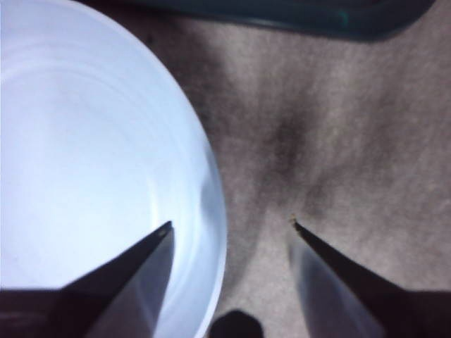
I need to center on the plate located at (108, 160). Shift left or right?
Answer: left
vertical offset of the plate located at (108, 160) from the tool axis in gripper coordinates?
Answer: up by 20 millimetres
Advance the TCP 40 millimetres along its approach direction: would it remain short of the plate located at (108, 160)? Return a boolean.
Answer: false
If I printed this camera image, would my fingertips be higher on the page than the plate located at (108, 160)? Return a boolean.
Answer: false
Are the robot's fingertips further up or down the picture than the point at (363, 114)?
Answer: down
